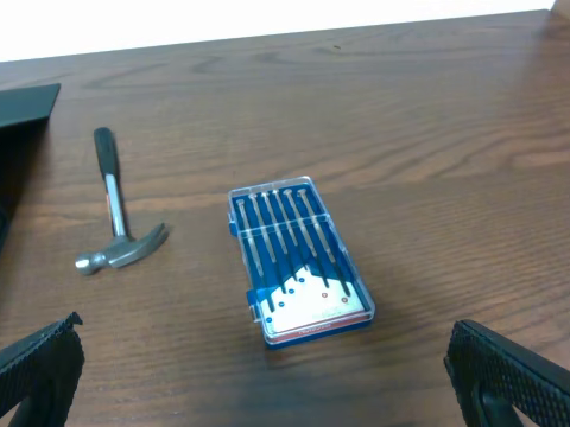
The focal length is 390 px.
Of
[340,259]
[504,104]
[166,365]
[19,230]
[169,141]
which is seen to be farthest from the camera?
[504,104]

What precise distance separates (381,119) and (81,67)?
397 millimetres

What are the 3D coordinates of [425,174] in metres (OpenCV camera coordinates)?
(0.122, -0.034, 0.342)

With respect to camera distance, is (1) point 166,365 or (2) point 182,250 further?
(2) point 182,250

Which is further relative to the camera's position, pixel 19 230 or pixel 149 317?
pixel 19 230

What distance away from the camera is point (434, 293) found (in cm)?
25.9

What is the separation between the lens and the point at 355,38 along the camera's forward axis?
1.808 ft

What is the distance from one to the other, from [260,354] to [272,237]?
83mm

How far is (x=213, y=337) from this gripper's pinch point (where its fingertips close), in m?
0.151

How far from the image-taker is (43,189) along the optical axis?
0.329 metres

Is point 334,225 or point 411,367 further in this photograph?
point 334,225

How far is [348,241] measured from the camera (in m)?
0.289

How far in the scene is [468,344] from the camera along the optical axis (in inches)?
3.53

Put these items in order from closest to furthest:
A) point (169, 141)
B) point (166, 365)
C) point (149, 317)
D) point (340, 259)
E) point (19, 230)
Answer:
1. point (166, 365)
2. point (149, 317)
3. point (340, 259)
4. point (19, 230)
5. point (169, 141)

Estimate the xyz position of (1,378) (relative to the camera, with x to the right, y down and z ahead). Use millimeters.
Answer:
(-51, 30, 65)

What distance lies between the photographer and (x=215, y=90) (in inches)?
17.73

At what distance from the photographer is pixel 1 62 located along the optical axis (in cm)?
51.3

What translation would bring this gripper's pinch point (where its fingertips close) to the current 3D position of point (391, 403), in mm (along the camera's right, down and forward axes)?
(63, 68, 116)

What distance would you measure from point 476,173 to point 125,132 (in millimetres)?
339

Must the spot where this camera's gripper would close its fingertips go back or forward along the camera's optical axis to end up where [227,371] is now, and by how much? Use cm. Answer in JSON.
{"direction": "forward", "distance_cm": 12.6}

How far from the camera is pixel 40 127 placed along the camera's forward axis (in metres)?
0.397

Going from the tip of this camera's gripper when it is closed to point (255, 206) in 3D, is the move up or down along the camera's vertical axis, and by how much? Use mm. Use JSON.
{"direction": "up", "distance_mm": 39}

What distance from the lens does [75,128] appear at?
0.395 metres

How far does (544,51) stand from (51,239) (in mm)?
609

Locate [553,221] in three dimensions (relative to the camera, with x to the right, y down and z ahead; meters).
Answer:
(0.205, 0.006, 0.305)

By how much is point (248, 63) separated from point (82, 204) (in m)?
0.289
